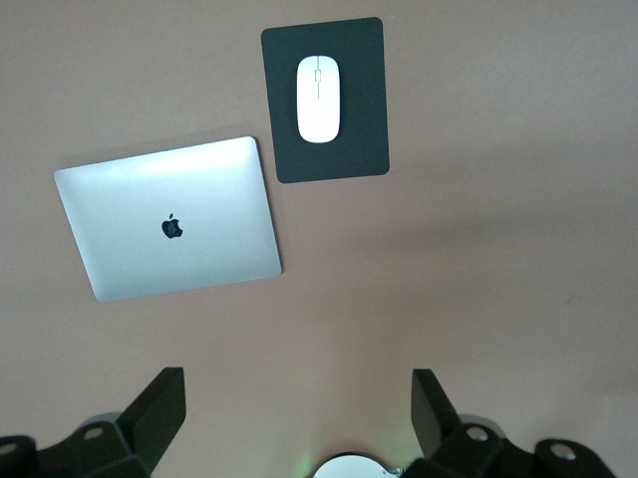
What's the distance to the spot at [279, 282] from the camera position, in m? Roughly 0.609m.
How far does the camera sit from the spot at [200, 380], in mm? Roughly 657mm.
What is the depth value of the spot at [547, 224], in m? Roughly 0.582m.
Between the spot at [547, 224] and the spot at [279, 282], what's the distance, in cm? Roughly 42.0cm.
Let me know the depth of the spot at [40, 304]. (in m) Roughly 0.620m.
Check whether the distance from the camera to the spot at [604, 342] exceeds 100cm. No.
